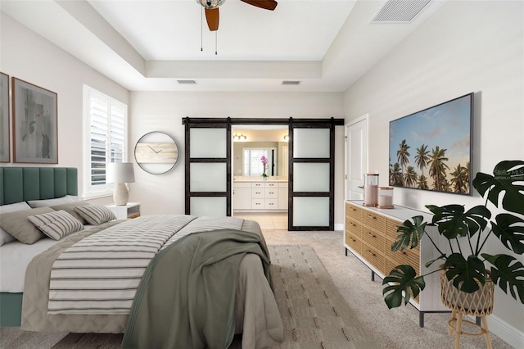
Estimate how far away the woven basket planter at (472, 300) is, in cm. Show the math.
Opposite edges: (440, 292), (494, 292)
Real size ≈ 32.0 cm
Size in the image = 494 − 440 = 54 px
Focal length ≈ 280 px
Distance = focal length × real size / size in the image = 280 × 32.0 / 54 = 165.9 cm
